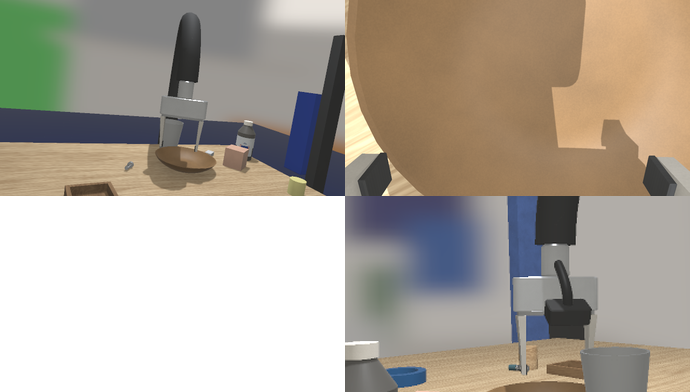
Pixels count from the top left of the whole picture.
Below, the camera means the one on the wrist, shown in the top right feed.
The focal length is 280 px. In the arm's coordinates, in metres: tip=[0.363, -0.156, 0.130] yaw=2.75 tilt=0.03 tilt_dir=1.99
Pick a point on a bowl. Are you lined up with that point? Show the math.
Bowl: at (523, 92)
Spot straight below the gripper: (516, 103)
Offset right in the picture ≈ 0.004 m
Offset up in the picture ≈ 0.007 m
Picture right, in the arm's axes = (cos(yaw), sin(yaw)) = (cos(2.75), sin(2.75)) = (-0.924, 0.382)
Picture up, in the arm's axes = (-sin(yaw), cos(yaw)) = (-0.382, -0.924)
Move = offset right × picture right + offset up × picture up = 0.004 × (-0.924, 0.382) + 0.007 × (-0.382, -0.924) = (-0.006, -0.005) m
Goal = tip + move = (0.363, -0.156) + (-0.006, -0.005) = (0.357, -0.161) m
Length of the move = √((-0.006)² + (-0.005)²) = 0.008 m
Lined up (within 0.02 m)? 0.008 < 0.02, so yes
